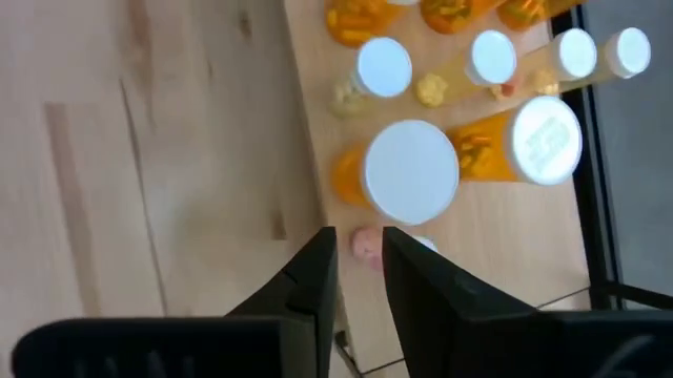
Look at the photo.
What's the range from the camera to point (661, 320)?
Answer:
That's 3.4 centimetres.
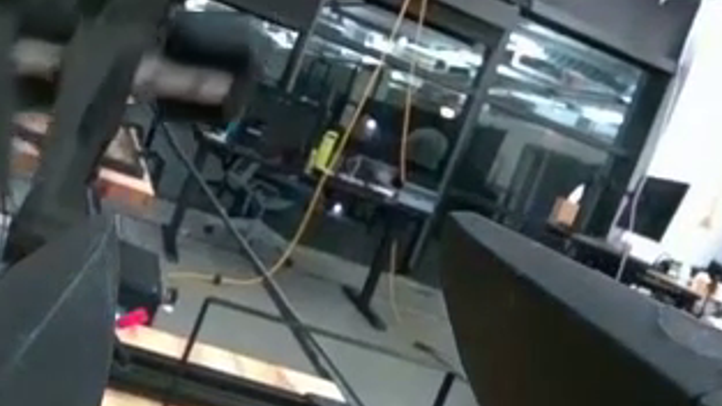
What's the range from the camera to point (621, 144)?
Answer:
That's 519.3 centimetres.
